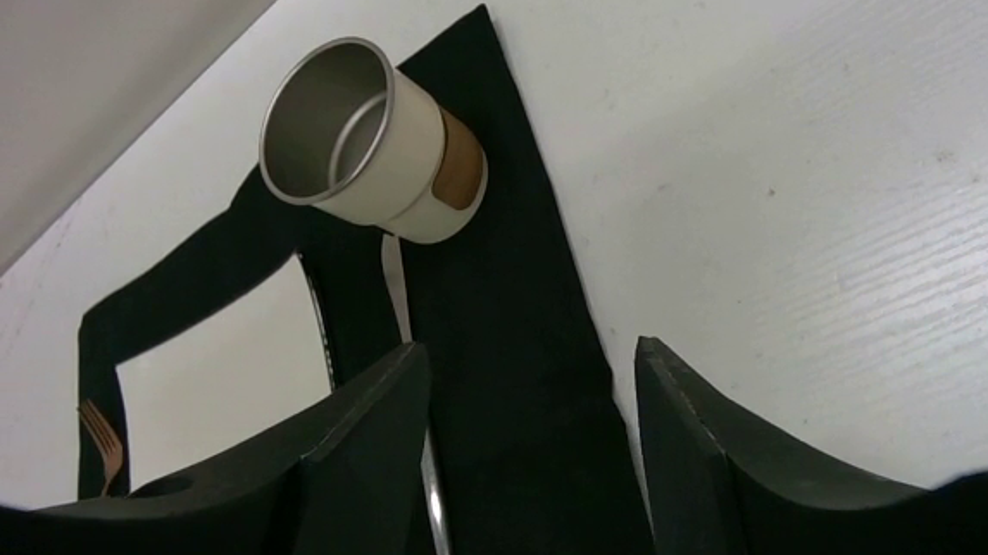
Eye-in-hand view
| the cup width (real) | 0.07 metres |
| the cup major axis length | 0.10 metres |
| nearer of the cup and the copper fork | the cup |
